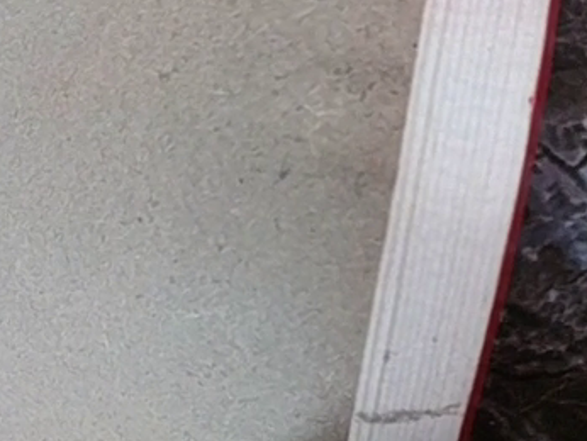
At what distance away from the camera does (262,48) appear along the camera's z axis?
0.10 metres

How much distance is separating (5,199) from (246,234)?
6.9cm

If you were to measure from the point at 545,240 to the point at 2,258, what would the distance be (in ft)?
0.40

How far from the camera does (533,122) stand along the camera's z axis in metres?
0.07

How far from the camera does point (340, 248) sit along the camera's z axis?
9.5cm

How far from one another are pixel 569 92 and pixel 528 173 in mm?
16

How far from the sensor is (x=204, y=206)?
0.10 m

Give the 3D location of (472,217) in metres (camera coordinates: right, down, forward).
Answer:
(0.024, 0.000, 0.075)

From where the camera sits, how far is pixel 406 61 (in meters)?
0.09

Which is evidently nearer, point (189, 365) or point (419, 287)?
point (419, 287)

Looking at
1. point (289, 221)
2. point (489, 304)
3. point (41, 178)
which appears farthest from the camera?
point (41, 178)

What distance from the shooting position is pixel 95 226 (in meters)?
0.12

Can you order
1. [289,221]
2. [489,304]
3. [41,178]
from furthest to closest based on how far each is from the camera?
[41,178] → [289,221] → [489,304]

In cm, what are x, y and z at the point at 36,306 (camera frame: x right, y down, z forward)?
(-6.2, 2.0, 13.0)

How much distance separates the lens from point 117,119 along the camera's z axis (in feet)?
0.37

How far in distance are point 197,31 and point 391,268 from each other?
0.185ft

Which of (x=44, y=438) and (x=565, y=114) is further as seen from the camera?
(x=44, y=438)

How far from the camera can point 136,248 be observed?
0.11 meters

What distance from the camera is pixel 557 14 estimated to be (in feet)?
0.23

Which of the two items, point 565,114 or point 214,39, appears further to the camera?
point 214,39

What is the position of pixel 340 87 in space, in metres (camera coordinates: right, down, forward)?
(0.007, -0.021, 0.092)

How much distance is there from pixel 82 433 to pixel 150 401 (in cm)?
2.7

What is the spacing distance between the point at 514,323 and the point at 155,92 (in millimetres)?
77
